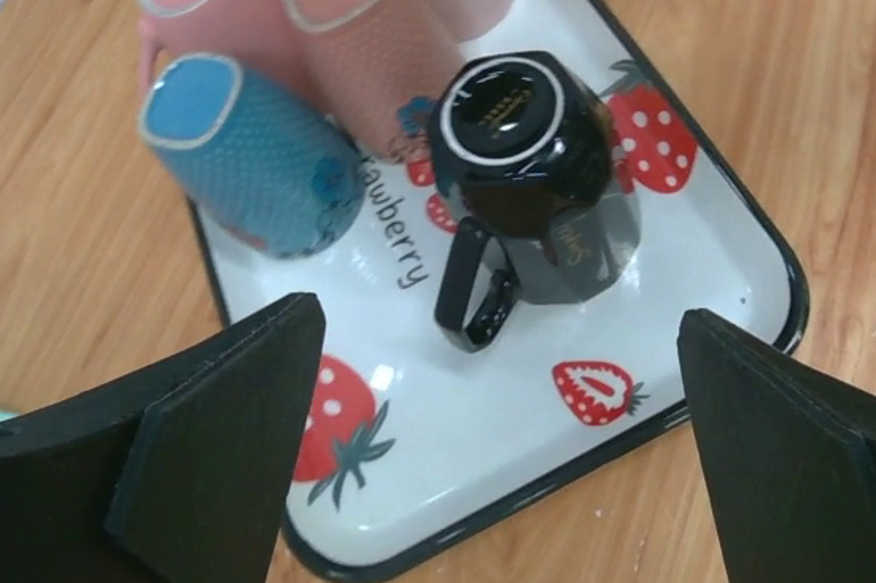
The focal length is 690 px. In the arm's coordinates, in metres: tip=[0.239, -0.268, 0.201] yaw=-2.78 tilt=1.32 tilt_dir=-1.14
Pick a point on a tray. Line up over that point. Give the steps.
Tray: pixel (463, 432)
Spot straight below the gripper: (605, 435)
Gap right in the image ≈ -0.067 m
Gap up in the image ≈ 0.003 m
Image right, in the arm's axes = (cos(yaw), sin(yaw)) = (cos(-2.78), sin(-2.78)) = (-0.935, -0.354)
Image up, in the arm's axes = (-sin(yaw), cos(yaw)) = (0.354, -0.935)
Move = gap right * image right + gap up * image up = -0.067 * (-0.935, -0.354) + 0.003 * (0.354, -0.935) = (0.064, 0.021) m
New position = tip + move = (0.239, -0.268) + (0.064, 0.021) = (0.303, -0.247) m
Distance to move = sqrt(0.064^2 + 0.021^2) = 0.067 m
Lined up before the move (within 0.02 m)? 0.067 >= 0.02, so no
